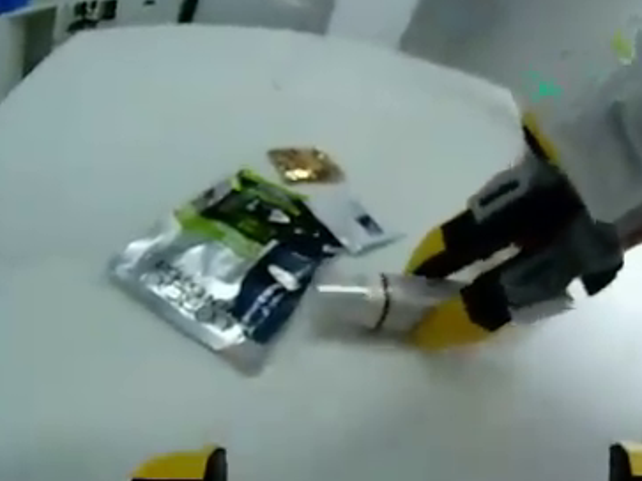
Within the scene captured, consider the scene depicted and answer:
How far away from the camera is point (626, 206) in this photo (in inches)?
4.16

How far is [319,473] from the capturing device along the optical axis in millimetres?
146

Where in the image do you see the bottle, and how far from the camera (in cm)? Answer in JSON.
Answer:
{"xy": [366, 305], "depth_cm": 20.3}

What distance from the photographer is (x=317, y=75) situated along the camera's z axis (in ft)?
2.044

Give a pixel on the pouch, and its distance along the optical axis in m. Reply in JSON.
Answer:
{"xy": [229, 266], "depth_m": 0.230}

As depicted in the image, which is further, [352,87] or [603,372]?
[352,87]

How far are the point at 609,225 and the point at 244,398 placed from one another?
0.188 meters

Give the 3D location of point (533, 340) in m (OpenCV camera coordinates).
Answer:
(0.157, 0.073, 0.240)

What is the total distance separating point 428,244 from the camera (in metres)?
0.227

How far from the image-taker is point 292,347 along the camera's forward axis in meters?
0.198

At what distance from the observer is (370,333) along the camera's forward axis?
0.712 ft

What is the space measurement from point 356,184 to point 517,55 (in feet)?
9.013

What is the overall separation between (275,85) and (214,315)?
42.6 centimetres

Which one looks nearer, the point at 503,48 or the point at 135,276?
the point at 135,276

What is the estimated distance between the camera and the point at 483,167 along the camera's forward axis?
0.484 meters

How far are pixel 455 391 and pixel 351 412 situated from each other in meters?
0.067

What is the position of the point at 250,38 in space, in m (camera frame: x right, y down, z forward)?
(-0.190, -0.478, 0.790)

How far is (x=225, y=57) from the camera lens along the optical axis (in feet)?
2.016

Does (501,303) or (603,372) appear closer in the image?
(501,303)
